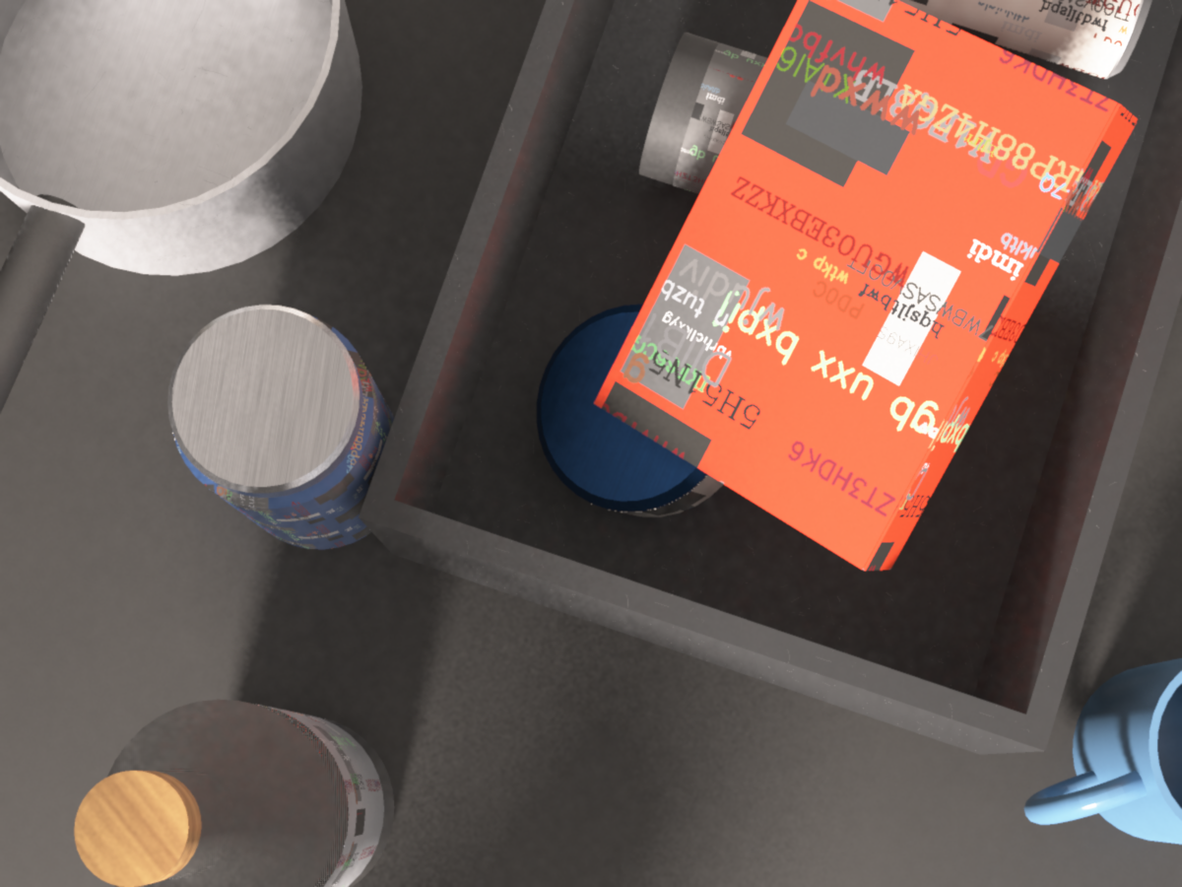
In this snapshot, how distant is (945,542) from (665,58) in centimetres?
24.4

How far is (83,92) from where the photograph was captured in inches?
33.69

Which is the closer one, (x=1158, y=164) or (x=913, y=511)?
(x=913, y=511)

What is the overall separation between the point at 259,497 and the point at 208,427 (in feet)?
0.101

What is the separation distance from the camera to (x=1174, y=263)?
72.2 cm

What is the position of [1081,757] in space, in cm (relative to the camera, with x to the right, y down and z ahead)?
(20.1, 12.8, 79.7)

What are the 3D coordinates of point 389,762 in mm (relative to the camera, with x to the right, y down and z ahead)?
(-84, 133, 810)

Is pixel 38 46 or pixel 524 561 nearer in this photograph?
pixel 524 561

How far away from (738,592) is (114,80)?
0.353m

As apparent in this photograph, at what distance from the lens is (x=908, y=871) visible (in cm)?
80.2

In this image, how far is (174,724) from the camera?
2.015 feet

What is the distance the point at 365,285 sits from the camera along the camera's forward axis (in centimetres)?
84.5

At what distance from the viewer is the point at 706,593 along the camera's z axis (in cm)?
81.9

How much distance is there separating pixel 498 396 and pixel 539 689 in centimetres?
12.6

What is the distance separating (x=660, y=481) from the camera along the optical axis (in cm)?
77.6

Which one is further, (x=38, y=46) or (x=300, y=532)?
(x=38, y=46)

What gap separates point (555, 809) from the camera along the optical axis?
2.648ft
